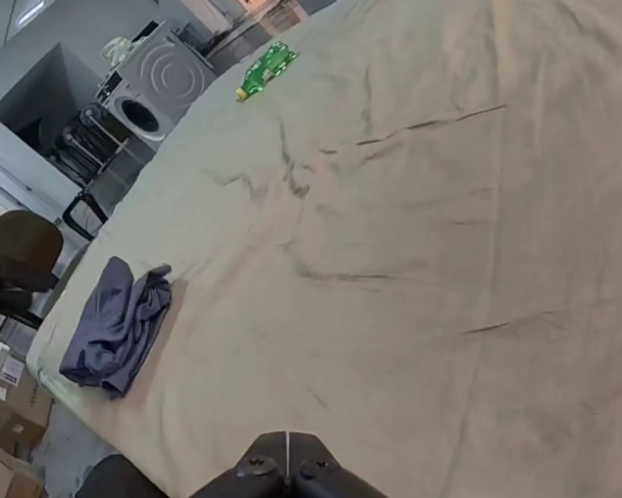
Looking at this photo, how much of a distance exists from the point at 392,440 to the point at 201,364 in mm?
220

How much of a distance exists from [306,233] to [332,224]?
0.030 metres

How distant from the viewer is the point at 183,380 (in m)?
0.370

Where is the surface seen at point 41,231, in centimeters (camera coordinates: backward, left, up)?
(-159.4, 123.9, 9.0)

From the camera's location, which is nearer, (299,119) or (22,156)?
(299,119)

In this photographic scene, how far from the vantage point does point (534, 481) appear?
15.0 cm

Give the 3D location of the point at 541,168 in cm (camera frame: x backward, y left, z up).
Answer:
(-25.5, -16.3, 5.8)

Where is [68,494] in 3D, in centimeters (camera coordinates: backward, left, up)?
(-131.1, 102.5, -104.8)

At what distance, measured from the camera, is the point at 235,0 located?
6720 millimetres

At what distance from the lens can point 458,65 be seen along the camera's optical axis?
39.9 cm

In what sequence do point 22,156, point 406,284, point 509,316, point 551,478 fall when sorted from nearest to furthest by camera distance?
point 551,478 → point 509,316 → point 406,284 → point 22,156

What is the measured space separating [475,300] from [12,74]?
7.760m

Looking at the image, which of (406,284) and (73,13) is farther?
(73,13)

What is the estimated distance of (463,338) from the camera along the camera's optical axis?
222mm

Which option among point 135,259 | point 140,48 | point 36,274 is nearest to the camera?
point 36,274

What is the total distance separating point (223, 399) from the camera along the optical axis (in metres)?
0.319

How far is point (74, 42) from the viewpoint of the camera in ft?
19.294

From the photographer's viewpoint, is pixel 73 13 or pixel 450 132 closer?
pixel 450 132

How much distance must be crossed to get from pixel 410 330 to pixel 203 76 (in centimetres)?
299.7

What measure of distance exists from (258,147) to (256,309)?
33.1 centimetres

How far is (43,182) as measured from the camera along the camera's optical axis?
5809 mm

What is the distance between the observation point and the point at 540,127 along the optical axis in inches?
10.88

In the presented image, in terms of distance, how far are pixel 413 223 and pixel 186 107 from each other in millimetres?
2768
